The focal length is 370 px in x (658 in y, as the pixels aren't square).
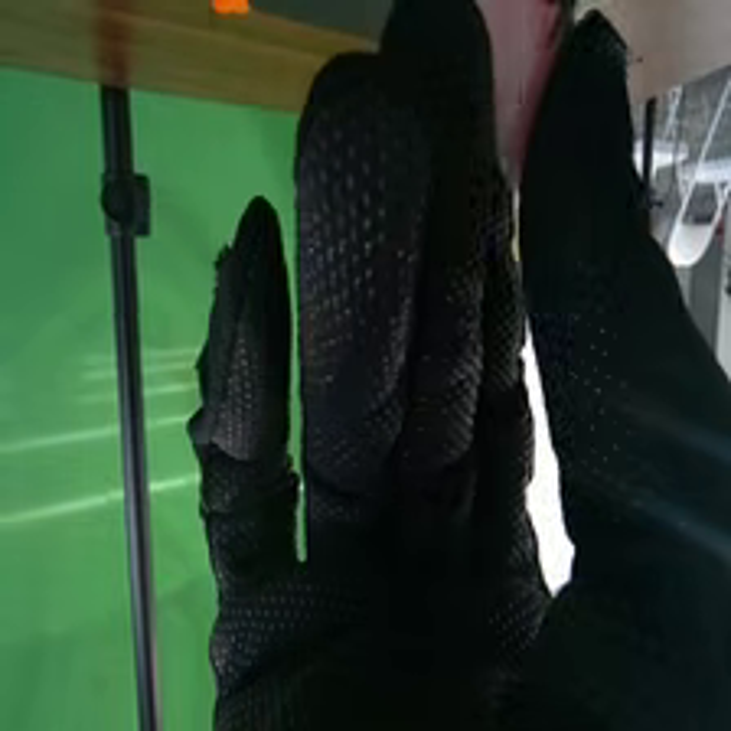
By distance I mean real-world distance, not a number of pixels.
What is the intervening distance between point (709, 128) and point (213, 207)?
10.512 ft

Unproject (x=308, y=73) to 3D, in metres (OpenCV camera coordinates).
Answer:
(-0.051, -0.137, 0.309)

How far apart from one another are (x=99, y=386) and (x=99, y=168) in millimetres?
335

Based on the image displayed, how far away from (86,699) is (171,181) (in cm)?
89.2

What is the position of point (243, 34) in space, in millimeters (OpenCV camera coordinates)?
(-89, -130, 258)

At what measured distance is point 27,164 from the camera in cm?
92.2

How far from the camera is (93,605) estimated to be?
1.063 meters

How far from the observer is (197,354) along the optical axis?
1111 millimetres

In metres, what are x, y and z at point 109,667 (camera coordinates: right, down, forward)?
(-0.777, 0.512, 1.093)

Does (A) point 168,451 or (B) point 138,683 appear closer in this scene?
(B) point 138,683

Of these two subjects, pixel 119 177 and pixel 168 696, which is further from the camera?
pixel 168 696

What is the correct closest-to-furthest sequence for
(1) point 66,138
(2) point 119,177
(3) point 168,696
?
(2) point 119,177
(1) point 66,138
(3) point 168,696

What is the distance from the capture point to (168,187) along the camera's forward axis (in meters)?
1.045

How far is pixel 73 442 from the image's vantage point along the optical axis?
1.007 m

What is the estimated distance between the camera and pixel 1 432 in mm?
942

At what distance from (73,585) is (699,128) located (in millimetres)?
3649

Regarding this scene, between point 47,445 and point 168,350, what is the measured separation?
32.5cm

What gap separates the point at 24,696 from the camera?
1.017m

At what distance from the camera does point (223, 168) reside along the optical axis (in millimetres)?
1097

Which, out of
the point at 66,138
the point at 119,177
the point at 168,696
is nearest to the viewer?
the point at 119,177

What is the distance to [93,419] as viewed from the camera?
40.19 inches

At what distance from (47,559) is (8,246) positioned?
47.8 centimetres

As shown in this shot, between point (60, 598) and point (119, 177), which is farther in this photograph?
point (60, 598)
